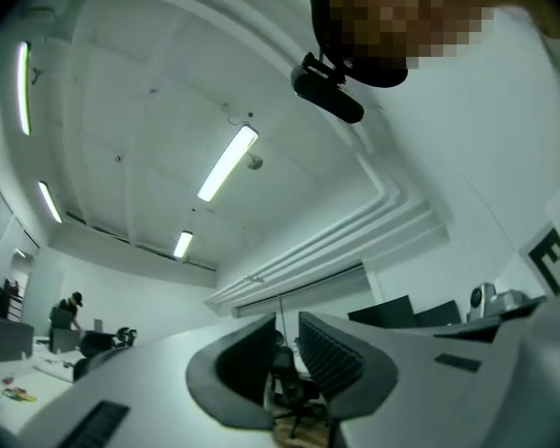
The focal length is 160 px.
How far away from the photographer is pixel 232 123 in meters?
1.76

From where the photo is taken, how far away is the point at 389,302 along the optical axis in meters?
1.13

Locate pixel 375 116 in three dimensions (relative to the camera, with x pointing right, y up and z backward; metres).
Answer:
(1.059, 1.244, -1.417)

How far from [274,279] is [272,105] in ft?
8.45

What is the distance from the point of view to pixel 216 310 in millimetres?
4019

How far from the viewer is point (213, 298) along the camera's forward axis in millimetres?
3606

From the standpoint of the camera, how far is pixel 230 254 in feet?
13.55

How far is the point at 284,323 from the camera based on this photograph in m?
2.46

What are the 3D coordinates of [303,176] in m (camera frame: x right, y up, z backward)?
(0.358, 0.748, -2.385)

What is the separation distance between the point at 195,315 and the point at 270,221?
3.30 m

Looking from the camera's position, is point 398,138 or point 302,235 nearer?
point 398,138

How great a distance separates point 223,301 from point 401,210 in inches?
173.03

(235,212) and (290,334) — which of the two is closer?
(290,334)

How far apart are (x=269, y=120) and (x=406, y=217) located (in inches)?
76.48

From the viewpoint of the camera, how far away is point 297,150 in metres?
2.05

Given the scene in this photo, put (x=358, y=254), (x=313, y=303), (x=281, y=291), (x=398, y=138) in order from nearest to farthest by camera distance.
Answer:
(x=398, y=138) → (x=358, y=254) → (x=313, y=303) → (x=281, y=291)

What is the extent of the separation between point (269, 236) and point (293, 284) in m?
1.11

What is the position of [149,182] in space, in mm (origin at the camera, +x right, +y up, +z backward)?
(-2264, 747, -2261)

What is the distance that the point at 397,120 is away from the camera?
1.05m

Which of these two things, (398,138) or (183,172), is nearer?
(398,138)

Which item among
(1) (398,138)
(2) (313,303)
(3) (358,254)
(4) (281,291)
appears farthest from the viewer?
(4) (281,291)

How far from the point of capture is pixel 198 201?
2.71m

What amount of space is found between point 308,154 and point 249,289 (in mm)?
2729
